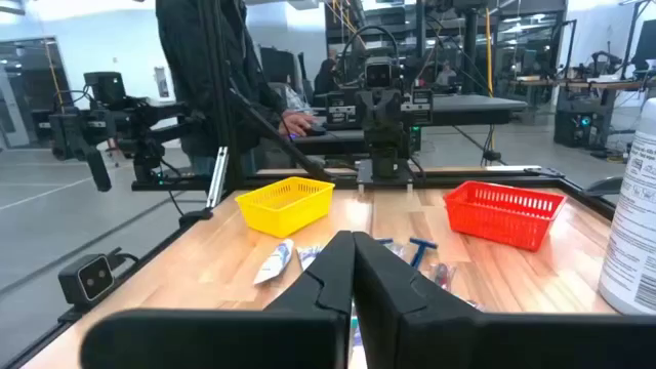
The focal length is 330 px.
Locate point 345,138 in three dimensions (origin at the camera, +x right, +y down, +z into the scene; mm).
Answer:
(63, -155, 1065)

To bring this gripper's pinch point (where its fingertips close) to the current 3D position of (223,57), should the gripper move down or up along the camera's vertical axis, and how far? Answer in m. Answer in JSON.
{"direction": "up", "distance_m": 0.300}

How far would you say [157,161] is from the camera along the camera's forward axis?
0.85 m

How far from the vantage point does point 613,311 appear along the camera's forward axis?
0.34 meters

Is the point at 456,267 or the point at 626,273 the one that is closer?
the point at 626,273

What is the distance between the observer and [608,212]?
0.55 meters

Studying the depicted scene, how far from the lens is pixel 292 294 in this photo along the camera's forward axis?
63 mm

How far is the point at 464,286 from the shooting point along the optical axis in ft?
1.31

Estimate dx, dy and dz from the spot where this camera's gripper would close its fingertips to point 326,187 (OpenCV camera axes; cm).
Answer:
(-1.0, -1.9, 51.8)

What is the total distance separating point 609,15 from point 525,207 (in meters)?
4.60

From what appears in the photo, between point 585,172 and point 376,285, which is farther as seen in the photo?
point 585,172

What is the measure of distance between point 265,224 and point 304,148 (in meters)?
0.56

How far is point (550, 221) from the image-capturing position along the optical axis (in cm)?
43.6

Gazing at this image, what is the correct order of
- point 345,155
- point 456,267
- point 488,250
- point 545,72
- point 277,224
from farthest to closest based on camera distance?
point 545,72 → point 345,155 → point 277,224 → point 488,250 → point 456,267

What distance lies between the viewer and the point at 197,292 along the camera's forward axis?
0.42 meters

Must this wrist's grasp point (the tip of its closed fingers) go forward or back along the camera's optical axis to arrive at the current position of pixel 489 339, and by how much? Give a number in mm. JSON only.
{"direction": "back", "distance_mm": 74}

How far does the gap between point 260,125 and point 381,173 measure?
11.56 inches

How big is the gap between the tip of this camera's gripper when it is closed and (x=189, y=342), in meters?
0.08

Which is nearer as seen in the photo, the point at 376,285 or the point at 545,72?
the point at 376,285

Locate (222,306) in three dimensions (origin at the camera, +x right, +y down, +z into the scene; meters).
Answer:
(-0.121, 0.140, 0.387)

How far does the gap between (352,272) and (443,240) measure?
471 millimetres

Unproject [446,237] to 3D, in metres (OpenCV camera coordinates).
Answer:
(0.189, 0.079, 0.521)

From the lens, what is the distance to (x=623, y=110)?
13.651 feet

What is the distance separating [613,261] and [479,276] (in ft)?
0.44

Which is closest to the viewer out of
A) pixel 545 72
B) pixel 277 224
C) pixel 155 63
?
pixel 277 224

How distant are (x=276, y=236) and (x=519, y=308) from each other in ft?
1.17

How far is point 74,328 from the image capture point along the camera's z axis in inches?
14.30
